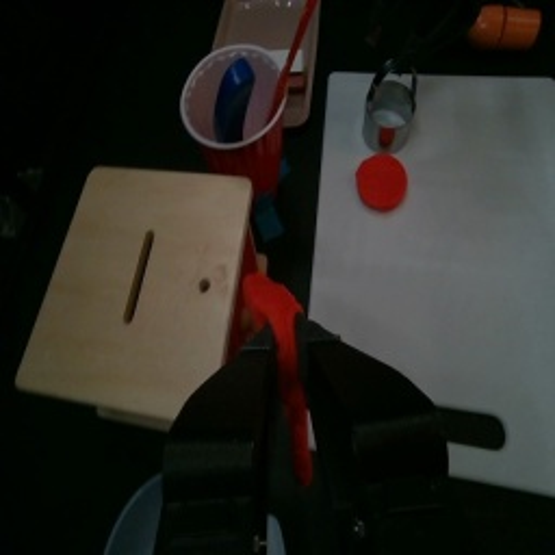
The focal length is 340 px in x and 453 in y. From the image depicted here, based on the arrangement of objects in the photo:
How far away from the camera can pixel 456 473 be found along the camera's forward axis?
0.926 ft

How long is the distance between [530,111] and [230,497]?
1.537ft

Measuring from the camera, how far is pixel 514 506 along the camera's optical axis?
0.894 feet

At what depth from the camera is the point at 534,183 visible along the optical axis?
14.06 inches

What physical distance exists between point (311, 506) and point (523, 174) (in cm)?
33.7

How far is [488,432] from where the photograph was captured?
28.7cm

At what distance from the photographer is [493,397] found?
0.293 meters

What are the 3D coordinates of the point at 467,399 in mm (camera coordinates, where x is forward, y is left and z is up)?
(295, -165, -79)

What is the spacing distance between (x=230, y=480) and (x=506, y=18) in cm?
50.7

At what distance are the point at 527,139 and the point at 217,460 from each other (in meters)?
0.445

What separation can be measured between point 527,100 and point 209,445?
47.5cm

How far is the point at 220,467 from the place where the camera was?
69mm

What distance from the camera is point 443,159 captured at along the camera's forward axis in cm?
37.8

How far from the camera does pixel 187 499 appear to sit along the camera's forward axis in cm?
6.9

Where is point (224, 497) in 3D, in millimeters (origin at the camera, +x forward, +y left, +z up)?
(70, 11, -34)

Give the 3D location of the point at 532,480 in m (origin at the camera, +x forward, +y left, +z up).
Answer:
(0.271, -0.204, -0.121)

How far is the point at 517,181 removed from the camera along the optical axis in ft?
1.182

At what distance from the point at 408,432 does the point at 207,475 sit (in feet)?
0.140
